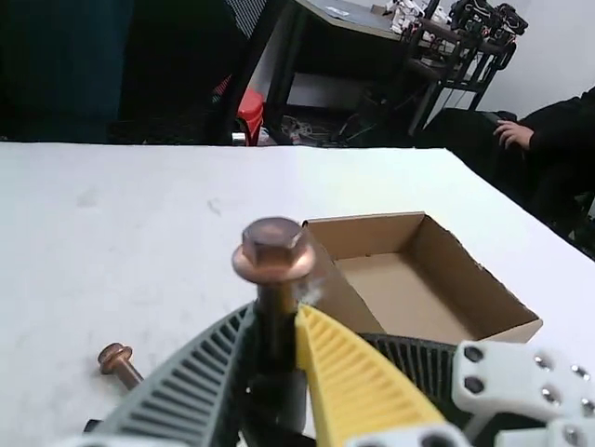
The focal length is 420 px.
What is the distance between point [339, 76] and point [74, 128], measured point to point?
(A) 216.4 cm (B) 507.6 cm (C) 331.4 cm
(A) 216.4 cm
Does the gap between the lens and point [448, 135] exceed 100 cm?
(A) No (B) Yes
(B) Yes
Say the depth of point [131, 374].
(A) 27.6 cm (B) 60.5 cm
(A) 27.6 cm
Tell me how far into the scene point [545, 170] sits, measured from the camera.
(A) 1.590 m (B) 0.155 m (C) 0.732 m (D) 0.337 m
(A) 1.590 m
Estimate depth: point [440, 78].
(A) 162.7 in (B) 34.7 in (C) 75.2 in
(C) 75.2 in
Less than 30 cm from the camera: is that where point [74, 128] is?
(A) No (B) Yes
(A) No
